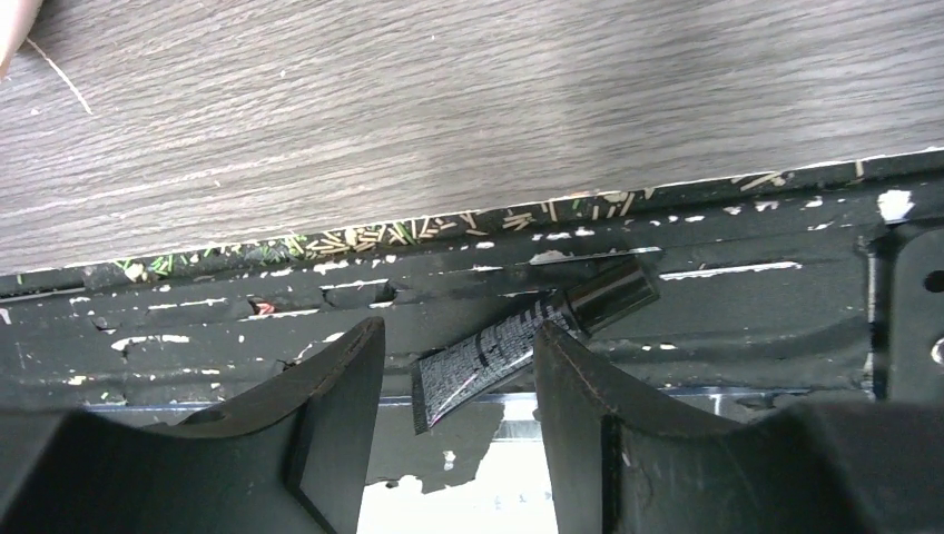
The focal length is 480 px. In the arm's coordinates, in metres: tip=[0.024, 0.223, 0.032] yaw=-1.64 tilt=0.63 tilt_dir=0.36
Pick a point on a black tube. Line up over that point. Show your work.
Black tube: pixel (466, 369)
Going straight down, the gripper lands at: (479, 301)
Error right in the picture ≈ 0.000 m
Error up in the picture ≈ -0.019 m
Picture right, in the arm's axes = (cos(yaw), sin(yaw)) = (cos(-1.64), sin(-1.64)) = (-0.069, -0.998)
Picture up, in the arm's axes = (-sin(yaw), cos(yaw)) = (0.998, -0.069)
Move = error right × picture right + error up × picture up = 0.000 × (-0.069, -0.998) + (-0.019) × (0.998, -0.069) = (-0.019, 0.001) m
New position = tip + move = (0.024, 0.223) + (-0.019, 0.001) = (0.005, 0.224) m
Distance to move = √((-0.019)² + 0.001²) = 0.019 m
Already lined up (within 0.02 m)? 0.019 < 0.02, so yes
